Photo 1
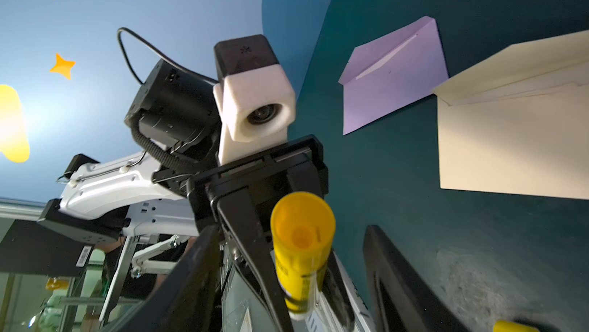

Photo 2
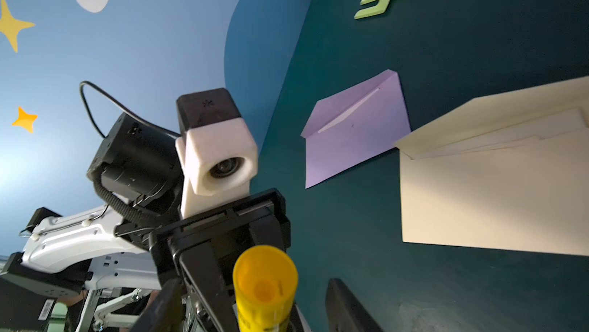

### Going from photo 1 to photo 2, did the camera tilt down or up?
up

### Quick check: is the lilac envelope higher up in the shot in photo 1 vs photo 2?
yes

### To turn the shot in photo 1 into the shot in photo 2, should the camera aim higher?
yes

